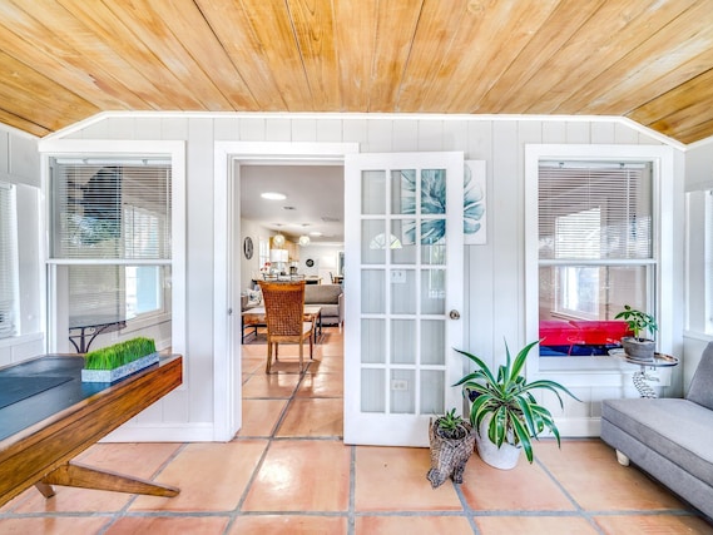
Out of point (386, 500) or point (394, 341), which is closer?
point (386, 500)

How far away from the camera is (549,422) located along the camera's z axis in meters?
1.70

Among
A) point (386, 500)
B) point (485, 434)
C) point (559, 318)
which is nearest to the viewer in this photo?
point (386, 500)

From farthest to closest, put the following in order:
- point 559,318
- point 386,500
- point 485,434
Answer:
point 559,318 > point 485,434 > point 386,500

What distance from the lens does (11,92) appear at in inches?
67.2

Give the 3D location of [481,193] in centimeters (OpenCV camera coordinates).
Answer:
(89, -52, 214)

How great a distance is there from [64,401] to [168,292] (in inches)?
45.2

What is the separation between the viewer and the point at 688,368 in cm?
213

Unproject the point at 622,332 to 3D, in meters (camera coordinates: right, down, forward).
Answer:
(1.99, 0.49, 2.26)

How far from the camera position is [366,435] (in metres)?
2.11

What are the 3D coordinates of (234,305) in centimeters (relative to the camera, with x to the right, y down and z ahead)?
(-90, 28, 227)

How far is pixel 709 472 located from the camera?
1.33 m

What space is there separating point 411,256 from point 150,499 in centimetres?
203

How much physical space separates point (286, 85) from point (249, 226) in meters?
6.40

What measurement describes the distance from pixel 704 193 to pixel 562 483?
212 centimetres

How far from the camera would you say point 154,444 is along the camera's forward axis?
213 centimetres

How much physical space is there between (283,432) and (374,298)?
120 cm

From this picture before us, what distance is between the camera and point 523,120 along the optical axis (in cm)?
213

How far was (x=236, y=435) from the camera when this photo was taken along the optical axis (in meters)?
2.22

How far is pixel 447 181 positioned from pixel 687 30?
119cm

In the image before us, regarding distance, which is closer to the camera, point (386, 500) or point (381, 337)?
point (386, 500)

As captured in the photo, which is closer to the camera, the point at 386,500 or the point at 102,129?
the point at 386,500

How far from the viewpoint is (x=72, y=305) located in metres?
2.23
